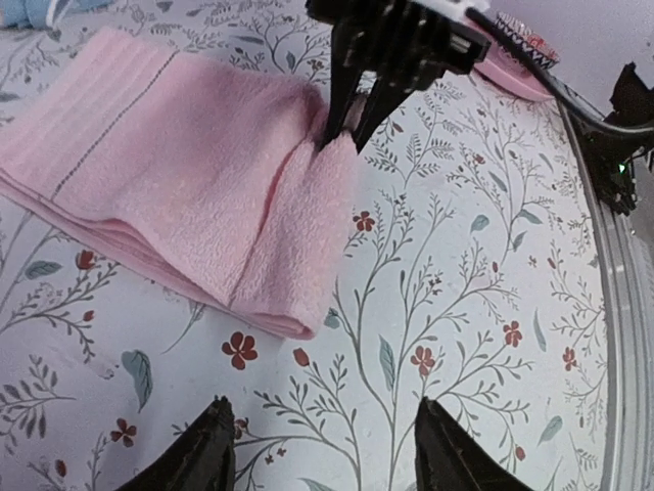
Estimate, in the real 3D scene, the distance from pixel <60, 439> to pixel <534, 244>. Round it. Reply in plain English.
Taking depth into account, pixel <60, 439> and pixel <534, 244> are 13 inches apart.

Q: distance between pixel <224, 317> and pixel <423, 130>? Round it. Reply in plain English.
Taking depth into account, pixel <224, 317> and pixel <423, 130> are 9 inches apart.

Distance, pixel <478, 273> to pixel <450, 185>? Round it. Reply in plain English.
Going straight from pixel <478, 273> to pixel <450, 185> covers 3 inches.

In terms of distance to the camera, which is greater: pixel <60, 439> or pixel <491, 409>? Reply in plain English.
Between pixel <60, 439> and pixel <491, 409>, the more distant from the lens is pixel <491, 409>.

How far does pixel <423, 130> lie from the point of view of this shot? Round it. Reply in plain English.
The z-distance from the camera to pixel <423, 130> is 11 inches.

